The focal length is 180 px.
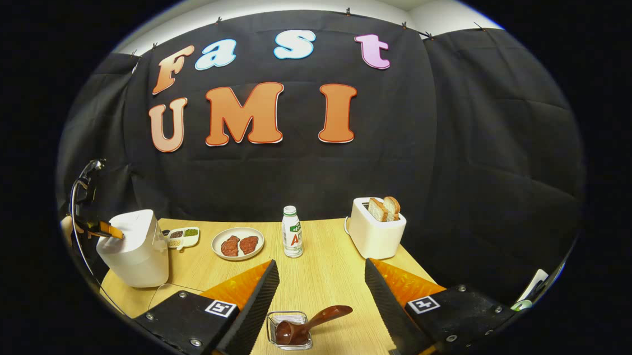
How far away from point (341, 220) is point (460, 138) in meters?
0.697

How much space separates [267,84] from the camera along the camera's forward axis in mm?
642

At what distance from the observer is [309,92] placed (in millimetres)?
671

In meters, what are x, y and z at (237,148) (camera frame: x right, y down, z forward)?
(-0.341, -0.147, 0.717)

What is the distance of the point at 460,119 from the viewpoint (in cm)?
56.8

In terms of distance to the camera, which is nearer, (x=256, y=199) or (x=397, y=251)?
(x=397, y=251)

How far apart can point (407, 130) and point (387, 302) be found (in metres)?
0.853

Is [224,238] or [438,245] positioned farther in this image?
[438,245]

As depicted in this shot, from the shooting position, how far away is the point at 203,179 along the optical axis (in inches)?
29.22

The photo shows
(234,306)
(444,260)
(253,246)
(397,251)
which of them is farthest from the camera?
(444,260)

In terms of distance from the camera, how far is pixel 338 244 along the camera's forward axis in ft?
1.899

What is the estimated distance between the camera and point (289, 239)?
48.4 cm

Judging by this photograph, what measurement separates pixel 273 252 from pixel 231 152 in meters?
0.506

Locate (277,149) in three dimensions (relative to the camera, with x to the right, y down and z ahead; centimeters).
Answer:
(-16.4, -13.6, 73.5)

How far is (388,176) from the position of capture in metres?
0.812

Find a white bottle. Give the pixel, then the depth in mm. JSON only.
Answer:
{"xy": [292, 232], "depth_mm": 479}

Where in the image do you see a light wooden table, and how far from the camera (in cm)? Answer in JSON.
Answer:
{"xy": [328, 269], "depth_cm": 45.3}

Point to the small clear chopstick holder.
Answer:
(273, 337)

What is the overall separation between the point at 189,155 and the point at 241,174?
299 millimetres

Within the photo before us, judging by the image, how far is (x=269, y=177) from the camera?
0.770 metres
